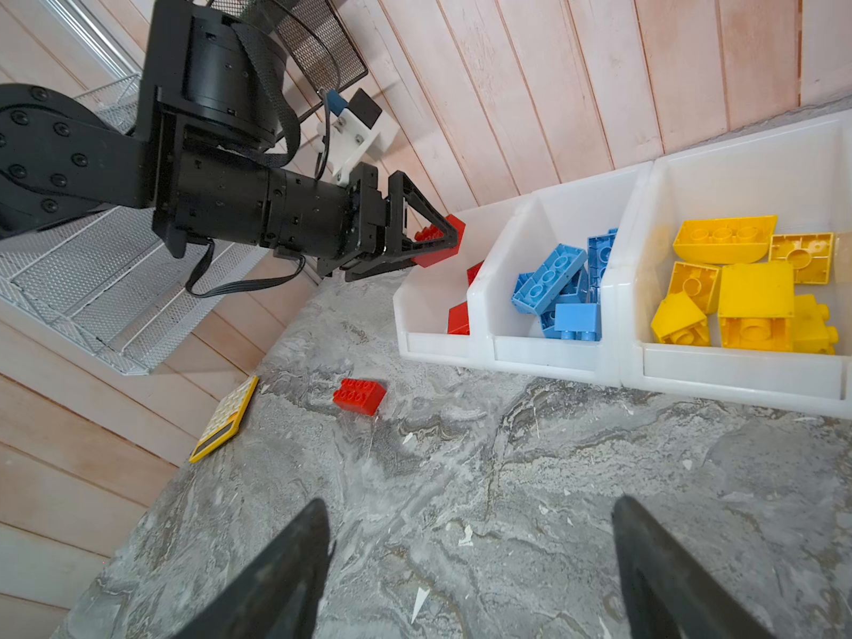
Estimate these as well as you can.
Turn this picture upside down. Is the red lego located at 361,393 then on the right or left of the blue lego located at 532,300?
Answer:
right
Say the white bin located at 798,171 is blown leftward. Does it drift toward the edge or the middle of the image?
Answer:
the middle
